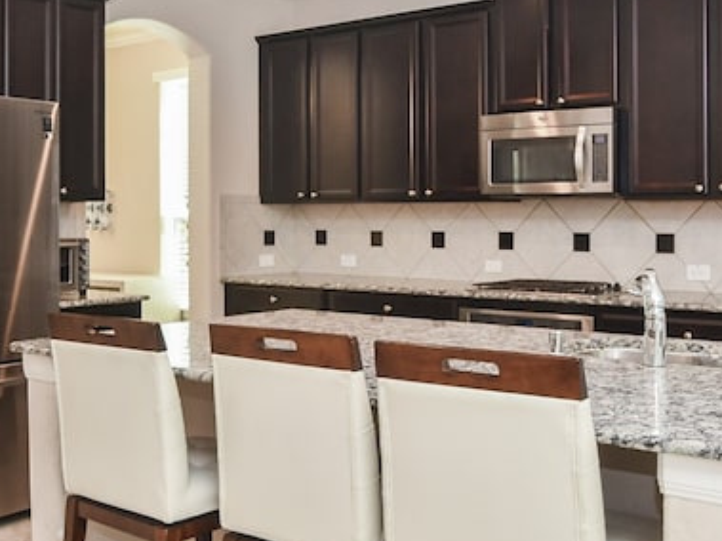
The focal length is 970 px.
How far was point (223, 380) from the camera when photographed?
2.22 metres

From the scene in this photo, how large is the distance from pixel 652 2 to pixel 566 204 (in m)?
1.19

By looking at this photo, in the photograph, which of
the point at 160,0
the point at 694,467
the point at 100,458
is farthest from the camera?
the point at 160,0

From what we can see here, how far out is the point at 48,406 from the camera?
2963 mm

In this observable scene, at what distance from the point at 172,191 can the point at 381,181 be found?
2.90 meters

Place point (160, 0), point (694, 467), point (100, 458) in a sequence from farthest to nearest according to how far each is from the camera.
point (160, 0)
point (100, 458)
point (694, 467)

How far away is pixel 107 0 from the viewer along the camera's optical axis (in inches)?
197

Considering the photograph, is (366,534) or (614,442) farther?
(366,534)

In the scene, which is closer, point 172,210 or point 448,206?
point 448,206

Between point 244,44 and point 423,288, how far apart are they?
83.4 inches

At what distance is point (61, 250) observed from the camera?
4.87 meters

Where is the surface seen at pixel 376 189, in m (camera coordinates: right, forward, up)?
(0.09, 5.57, 0.47)

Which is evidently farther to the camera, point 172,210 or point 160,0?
point 172,210

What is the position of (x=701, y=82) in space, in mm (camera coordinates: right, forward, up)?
(1535, 4237, 844)

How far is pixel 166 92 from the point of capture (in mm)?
7913

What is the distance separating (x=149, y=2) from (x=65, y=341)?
3.44m

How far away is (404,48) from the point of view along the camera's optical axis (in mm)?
5353

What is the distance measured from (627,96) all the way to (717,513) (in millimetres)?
3189

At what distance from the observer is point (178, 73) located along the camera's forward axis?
7727 mm

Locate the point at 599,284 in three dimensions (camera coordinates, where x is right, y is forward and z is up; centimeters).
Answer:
(121, 488, -7)

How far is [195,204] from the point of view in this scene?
6.07m

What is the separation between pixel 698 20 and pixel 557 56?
0.72m

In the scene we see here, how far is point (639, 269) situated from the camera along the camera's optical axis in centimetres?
486
